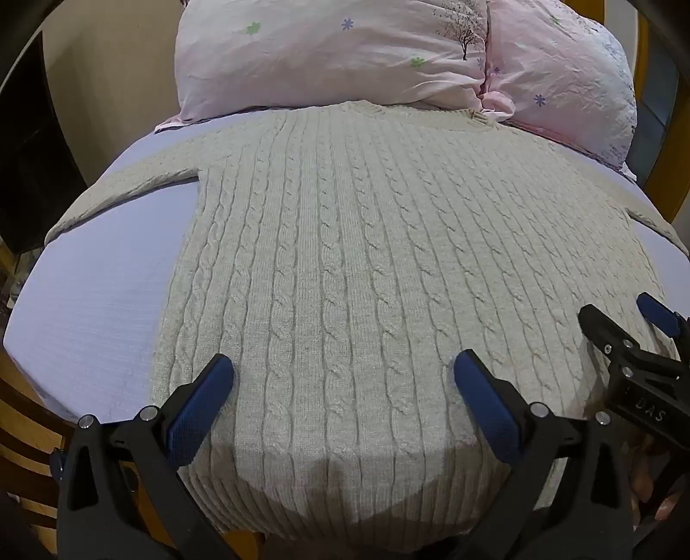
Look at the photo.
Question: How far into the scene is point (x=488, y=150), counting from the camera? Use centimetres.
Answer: 25.4 centimetres.

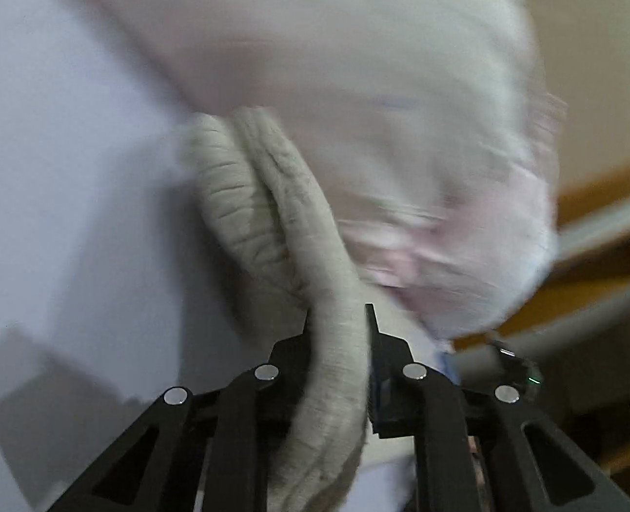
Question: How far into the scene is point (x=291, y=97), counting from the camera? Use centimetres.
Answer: 20.8 centimetres.

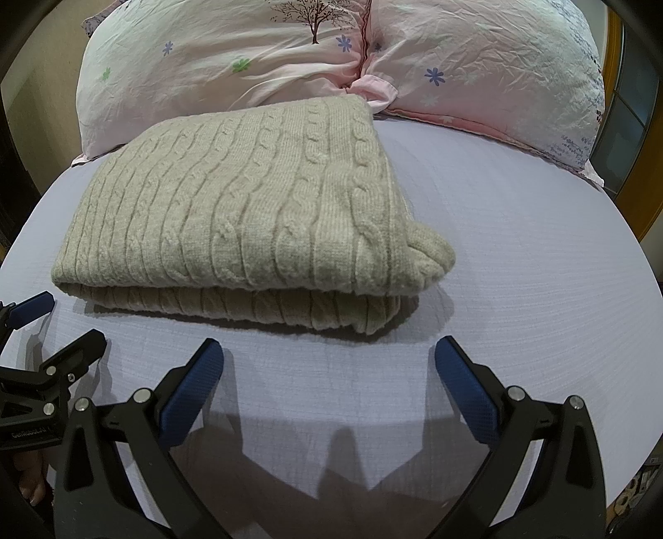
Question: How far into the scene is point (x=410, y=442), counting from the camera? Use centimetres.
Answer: 9.1 centimetres.

